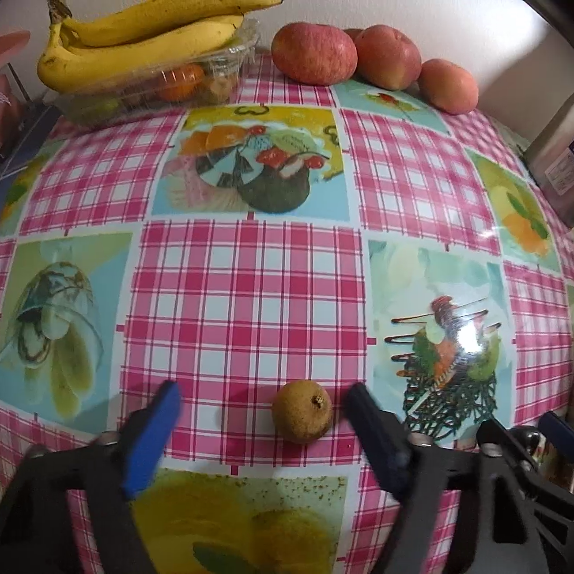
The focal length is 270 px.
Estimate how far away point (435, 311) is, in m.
0.130
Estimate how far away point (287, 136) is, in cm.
15.7
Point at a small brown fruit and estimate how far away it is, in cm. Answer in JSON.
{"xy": [302, 412], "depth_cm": 9.8}
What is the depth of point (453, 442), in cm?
11.2
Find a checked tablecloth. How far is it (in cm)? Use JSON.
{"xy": [247, 287], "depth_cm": 13.3}
